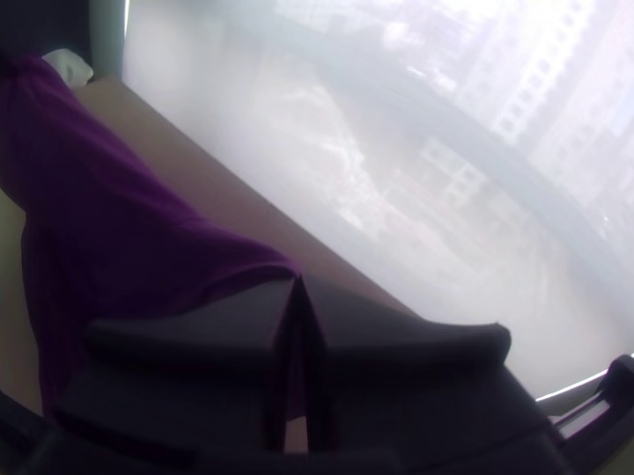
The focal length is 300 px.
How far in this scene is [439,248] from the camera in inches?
25.27

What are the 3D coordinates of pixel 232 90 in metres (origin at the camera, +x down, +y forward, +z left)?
(-0.378, 0.692, 0.216)

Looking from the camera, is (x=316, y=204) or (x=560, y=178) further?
(x=316, y=204)

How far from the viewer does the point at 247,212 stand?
0.461m

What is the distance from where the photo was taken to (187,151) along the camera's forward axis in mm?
496

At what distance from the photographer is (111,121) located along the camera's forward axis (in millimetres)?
480

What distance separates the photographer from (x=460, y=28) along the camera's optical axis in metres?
0.369

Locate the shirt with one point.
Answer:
[106,219]

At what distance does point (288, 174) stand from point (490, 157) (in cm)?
48.7

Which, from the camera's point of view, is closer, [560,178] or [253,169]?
[560,178]

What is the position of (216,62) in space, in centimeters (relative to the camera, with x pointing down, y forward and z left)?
(-45.3, 66.0, 26.1)

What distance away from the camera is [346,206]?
72.0 cm

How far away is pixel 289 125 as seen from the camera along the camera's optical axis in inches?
26.48

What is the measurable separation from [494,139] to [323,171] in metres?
0.391

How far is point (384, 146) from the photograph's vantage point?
585mm

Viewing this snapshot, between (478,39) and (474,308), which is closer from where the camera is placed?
(478,39)

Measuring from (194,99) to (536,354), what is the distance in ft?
3.956

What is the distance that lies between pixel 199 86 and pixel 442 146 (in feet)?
2.203
